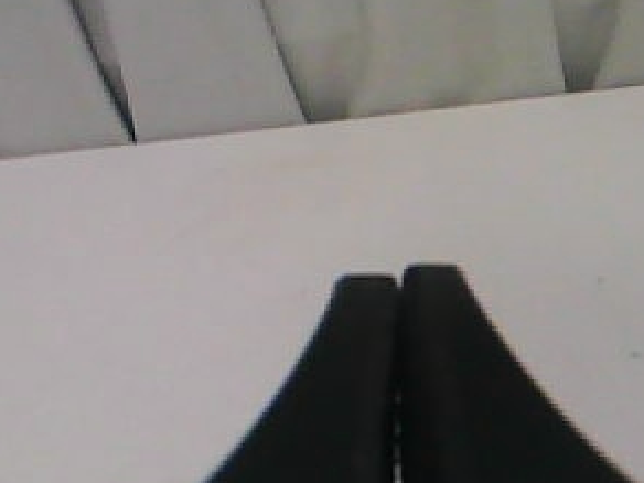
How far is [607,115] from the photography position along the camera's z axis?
2.310 ft

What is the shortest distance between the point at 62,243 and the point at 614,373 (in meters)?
0.364

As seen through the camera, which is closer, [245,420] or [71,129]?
[245,420]

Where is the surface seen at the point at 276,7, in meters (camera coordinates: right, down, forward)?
(-0.030, -0.151, 0.692)

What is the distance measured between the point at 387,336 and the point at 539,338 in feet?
1.409

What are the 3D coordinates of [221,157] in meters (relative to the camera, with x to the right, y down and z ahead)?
(-0.070, -0.059, 0.764)

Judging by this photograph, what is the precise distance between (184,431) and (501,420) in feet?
1.429

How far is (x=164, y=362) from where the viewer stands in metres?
0.563

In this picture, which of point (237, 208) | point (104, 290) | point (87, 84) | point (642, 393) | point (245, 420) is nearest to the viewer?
point (642, 393)

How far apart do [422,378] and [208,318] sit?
1.633ft

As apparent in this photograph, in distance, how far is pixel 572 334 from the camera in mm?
523

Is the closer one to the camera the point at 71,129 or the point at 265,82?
the point at 265,82

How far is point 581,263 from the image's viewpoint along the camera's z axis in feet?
1.881

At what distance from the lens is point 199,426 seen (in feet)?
1.684

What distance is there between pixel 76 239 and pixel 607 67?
1.144 feet

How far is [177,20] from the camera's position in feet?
2.321

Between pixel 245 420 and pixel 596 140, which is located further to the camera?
pixel 596 140

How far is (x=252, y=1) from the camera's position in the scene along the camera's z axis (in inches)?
27.07

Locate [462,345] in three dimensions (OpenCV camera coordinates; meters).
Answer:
(0.013, 0.010, 0.103)

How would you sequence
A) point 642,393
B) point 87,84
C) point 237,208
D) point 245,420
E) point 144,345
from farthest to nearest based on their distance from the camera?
point 87,84
point 237,208
point 144,345
point 245,420
point 642,393

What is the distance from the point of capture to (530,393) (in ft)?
0.305

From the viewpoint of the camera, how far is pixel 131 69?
0.737 meters

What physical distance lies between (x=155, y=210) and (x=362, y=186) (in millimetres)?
135
